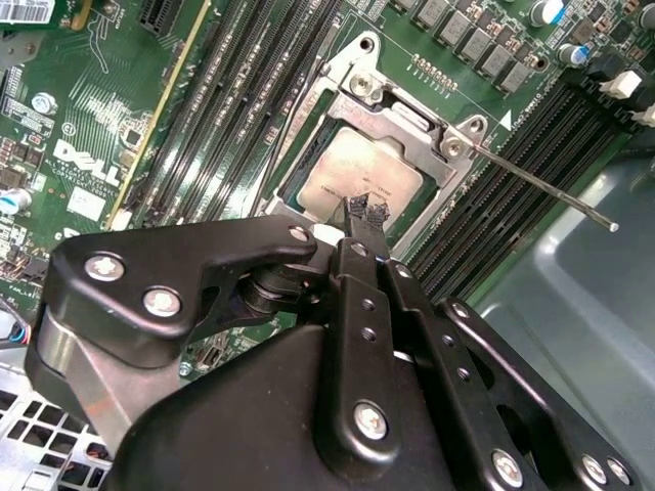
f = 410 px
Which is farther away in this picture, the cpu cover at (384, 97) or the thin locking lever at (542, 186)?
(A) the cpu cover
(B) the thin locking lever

A

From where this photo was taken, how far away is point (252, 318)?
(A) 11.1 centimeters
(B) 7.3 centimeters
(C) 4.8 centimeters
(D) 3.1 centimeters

A

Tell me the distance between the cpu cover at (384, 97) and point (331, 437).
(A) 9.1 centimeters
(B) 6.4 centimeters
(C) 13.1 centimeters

C

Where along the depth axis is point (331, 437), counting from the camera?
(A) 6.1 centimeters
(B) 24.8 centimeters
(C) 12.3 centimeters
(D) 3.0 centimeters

A

